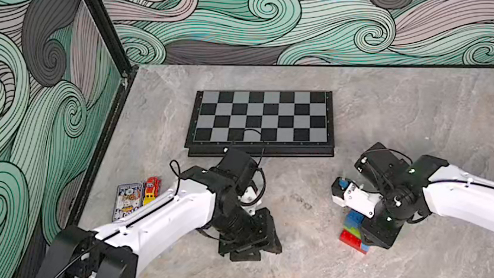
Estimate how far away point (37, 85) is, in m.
0.89
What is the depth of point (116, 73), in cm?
124.9
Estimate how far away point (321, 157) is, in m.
1.03
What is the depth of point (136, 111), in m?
1.14
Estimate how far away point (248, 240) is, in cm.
75.8
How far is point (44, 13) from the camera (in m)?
0.91
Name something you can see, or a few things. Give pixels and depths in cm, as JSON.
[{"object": "black grey chessboard", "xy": [285, 123], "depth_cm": 105.7}]
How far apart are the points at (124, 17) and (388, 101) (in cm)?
74.4
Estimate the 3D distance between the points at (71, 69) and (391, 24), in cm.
81.5
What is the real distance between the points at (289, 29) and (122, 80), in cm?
51.6
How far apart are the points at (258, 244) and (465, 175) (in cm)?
37.9
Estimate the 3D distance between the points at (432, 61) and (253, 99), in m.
0.54
